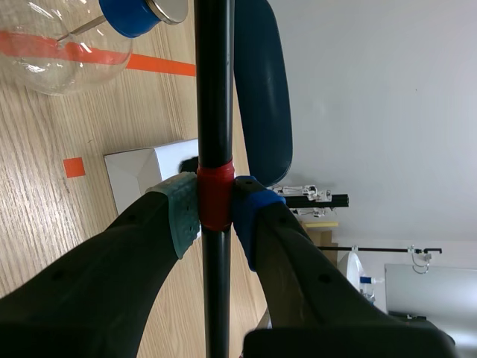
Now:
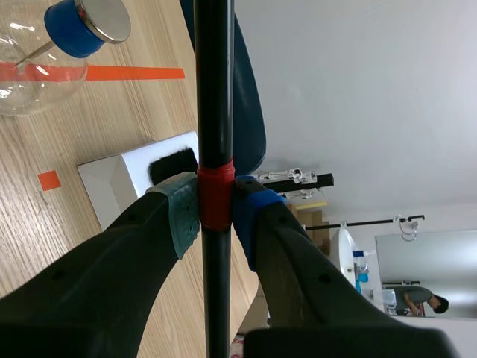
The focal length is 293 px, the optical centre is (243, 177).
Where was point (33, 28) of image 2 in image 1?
[84, 1]
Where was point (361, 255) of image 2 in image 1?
[369, 282]
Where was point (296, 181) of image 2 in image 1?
[310, 198]
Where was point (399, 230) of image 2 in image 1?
[410, 260]
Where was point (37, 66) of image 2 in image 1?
[79, 44]
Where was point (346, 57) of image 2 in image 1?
[377, 78]
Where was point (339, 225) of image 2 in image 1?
[350, 248]
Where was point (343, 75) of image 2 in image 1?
[371, 96]
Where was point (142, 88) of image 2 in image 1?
[177, 83]
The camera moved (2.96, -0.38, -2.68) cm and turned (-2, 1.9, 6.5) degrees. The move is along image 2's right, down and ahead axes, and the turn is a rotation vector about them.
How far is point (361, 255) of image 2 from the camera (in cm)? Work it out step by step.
In image 1: (369, 282)
Lens distortion: small
With the camera's turn undone = (369, 282) rotated by (2, -1.9, -6.5) degrees = (367, 255)
Shift in x = 367 - 361 = 6 px, too small to triangulate
Depth: about 236.6 cm
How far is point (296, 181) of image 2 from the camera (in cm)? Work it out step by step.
In image 1: (310, 198)
Lens distortion: small
With the camera's turn undone = (310, 198) rotated by (2, -1.9, -6.5) degrees = (301, 181)
Shift in x = 301 - 296 = 5 px, too small to triangulate
Depth: about 192.4 cm
